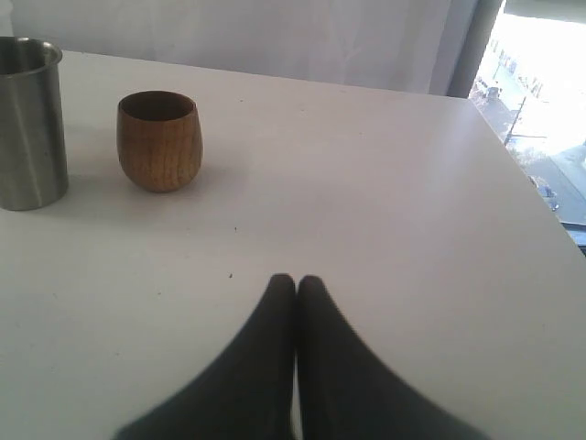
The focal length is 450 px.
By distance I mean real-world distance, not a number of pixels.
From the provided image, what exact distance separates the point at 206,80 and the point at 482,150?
42.2 centimetres

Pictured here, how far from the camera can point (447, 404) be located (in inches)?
11.74

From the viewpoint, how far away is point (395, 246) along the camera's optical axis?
426mm

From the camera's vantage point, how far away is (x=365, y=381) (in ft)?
0.232

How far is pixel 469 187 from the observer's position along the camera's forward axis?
0.533 metres

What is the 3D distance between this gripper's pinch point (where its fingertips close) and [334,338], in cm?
3.6

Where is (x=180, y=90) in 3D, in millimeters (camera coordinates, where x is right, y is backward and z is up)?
(-164, -667, 162)

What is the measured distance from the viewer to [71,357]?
0.965 feet

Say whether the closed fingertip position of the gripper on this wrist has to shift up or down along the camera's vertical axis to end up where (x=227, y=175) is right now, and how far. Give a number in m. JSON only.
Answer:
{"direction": "up", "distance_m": 0.061}

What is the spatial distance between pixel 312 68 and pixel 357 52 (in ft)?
0.263

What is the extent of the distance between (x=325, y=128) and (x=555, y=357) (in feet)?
1.251

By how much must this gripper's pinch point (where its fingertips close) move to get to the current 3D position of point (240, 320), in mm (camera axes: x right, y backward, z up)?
(-40, -214, -55)

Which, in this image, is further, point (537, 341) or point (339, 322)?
point (537, 341)

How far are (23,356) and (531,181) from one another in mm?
554

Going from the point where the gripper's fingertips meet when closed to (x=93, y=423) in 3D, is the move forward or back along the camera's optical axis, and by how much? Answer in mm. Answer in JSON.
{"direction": "forward", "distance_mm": 142}

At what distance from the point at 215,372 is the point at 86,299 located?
0.299 meters

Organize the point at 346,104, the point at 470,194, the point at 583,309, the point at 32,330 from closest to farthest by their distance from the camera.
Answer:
the point at 32,330
the point at 583,309
the point at 470,194
the point at 346,104

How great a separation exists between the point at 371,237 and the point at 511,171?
0.852 feet

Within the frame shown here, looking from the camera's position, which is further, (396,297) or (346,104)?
(346,104)

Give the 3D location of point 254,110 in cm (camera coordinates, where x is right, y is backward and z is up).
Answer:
(-5.3, -64.0, 12.7)

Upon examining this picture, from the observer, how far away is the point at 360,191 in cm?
49.8

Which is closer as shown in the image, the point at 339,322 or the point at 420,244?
the point at 339,322

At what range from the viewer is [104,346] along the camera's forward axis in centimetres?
30.4

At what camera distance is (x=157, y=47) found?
75.5 centimetres

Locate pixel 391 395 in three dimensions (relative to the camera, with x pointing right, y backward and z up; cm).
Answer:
(1.5, -6.7, -2.9)

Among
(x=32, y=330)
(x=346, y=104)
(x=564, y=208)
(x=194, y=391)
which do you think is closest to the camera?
(x=194, y=391)

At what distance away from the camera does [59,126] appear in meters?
0.394
